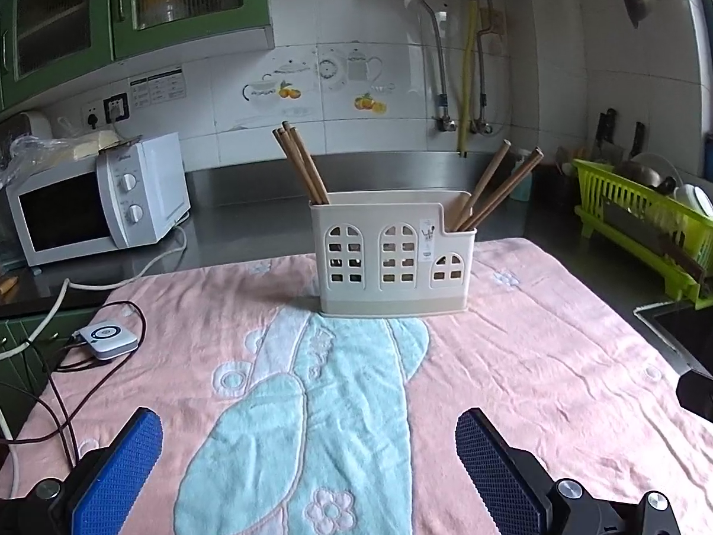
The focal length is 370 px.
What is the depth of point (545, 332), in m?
0.38
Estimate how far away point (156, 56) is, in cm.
69.1
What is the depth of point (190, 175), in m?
1.05
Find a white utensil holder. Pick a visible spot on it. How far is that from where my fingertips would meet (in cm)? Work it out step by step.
Where the fingertips would meet: pixel (308, 403), depth ~ 13.1 cm
White utensil holder: pixel (389, 257), depth ~ 41.1 cm
Forward = object depth - fingertip depth = 41.1 - 13.1 = 28.0 cm
Right of the fingertips ~ 9.2 cm
Down from the fingertips ~ -9.3 cm
Total distance = sqrt(forward**2 + right**2 + down**2) = sqrt(28.0**2 + 9.2**2 + (-9.3)**2) = 30.9 cm
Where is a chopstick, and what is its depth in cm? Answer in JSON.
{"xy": [534, 158], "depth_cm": 30.7}
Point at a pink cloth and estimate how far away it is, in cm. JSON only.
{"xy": [564, 378], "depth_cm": 31.7}
